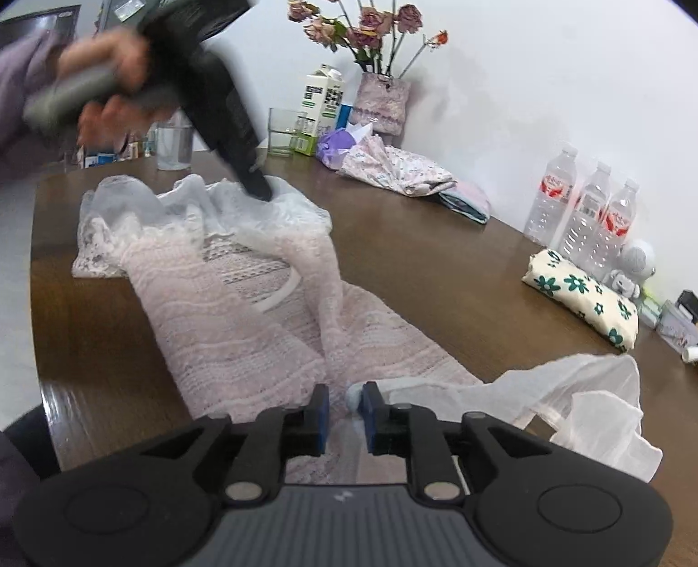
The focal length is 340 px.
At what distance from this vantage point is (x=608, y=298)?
1.118 feet

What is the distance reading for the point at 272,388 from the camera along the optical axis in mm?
156

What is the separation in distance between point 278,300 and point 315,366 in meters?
0.075

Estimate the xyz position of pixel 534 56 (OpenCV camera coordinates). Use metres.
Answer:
(0.397, -0.502, 0.526)

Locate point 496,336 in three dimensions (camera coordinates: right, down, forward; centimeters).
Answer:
(13.0, 4.5, 27.4)

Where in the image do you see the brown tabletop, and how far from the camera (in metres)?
(434, 274), 0.349 metres

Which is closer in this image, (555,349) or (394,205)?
(555,349)

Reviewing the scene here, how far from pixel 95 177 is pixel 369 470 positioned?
1.892 ft

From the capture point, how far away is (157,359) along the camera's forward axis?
172 millimetres

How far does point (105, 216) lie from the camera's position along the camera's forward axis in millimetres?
245

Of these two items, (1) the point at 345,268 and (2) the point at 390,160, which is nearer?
(1) the point at 345,268

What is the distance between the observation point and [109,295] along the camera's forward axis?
8.14 inches

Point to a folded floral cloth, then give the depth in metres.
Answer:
[585, 298], 0.340 metres

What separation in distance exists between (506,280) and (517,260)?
0.106m

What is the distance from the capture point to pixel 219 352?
0.546 ft

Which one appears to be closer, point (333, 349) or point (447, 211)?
point (333, 349)

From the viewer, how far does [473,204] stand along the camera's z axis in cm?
58.8

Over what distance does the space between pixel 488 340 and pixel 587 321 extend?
0.194 metres

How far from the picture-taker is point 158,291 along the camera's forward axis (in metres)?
0.205
